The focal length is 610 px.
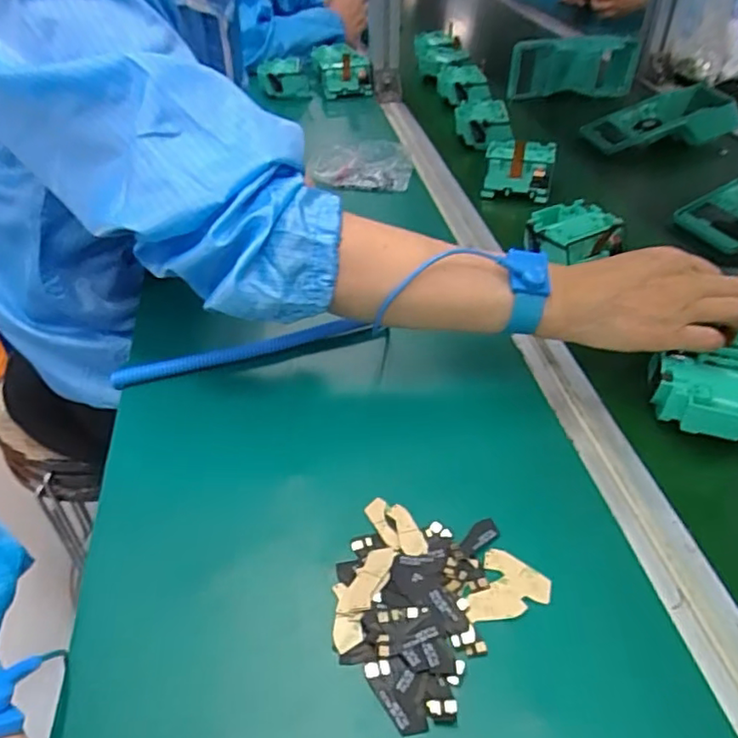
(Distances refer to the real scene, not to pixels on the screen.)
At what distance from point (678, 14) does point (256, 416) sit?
1048mm

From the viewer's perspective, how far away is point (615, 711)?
0.903 feet

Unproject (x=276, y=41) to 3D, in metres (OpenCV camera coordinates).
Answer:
(-0.166, -0.590, 1.094)

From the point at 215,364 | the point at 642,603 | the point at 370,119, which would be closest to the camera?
the point at 642,603

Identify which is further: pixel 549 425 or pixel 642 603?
pixel 549 425

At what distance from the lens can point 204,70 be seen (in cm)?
38.8

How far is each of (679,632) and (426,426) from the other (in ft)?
0.639

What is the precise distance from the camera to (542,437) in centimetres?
40.7

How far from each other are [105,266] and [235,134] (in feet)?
0.778

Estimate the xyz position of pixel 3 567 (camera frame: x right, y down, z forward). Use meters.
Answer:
(-0.172, 0.094, 0.286)

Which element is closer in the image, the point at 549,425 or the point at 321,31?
the point at 549,425

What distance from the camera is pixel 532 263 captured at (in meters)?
0.402

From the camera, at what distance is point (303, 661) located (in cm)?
29.6

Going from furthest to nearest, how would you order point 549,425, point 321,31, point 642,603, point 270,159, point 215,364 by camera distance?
1. point 321,31
2. point 215,364
3. point 549,425
4. point 270,159
5. point 642,603

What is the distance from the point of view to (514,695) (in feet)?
0.918

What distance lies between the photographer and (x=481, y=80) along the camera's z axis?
93.8 cm

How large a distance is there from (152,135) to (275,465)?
223 millimetres

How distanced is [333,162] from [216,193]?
412 mm

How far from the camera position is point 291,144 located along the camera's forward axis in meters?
0.395

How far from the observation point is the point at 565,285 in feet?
1.334

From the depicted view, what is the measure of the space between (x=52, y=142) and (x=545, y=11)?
1534 millimetres

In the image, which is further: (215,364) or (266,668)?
(215,364)

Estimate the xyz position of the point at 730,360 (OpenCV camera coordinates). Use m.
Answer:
(0.246, -0.005, 0.413)
